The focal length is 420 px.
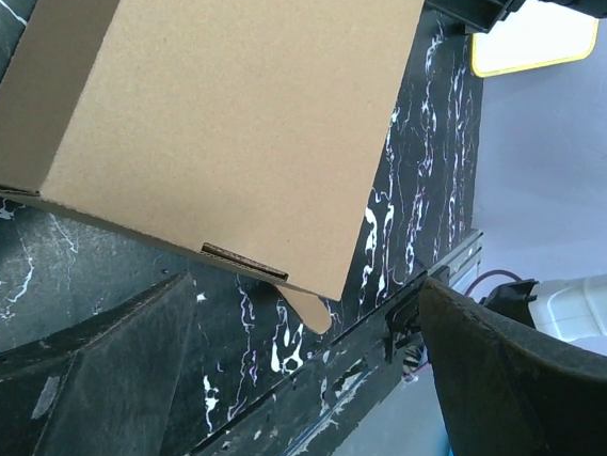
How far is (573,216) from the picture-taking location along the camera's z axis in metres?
0.682

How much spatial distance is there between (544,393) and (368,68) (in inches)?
8.25

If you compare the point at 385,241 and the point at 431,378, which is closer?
the point at 385,241

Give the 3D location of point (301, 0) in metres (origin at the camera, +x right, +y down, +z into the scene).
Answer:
(-0.001, -0.101, 0.186)

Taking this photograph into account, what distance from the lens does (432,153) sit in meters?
0.525

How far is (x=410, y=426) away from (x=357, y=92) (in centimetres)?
54.4

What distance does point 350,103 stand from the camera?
9.03 inches

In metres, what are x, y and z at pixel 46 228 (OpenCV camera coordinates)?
(-0.107, 0.000, 0.173)

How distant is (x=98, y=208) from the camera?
12.8 centimetres

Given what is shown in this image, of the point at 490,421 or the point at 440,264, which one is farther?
the point at 440,264

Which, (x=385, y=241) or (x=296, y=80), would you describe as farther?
(x=385, y=241)

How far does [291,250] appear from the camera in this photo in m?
0.206

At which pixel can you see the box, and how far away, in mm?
(230, 112), 164 mm

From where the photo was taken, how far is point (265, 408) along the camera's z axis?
0.318 meters

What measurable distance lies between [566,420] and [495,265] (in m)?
0.788

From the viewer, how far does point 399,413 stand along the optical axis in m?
0.567

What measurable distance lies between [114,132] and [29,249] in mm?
77

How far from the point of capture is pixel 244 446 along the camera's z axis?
304 millimetres
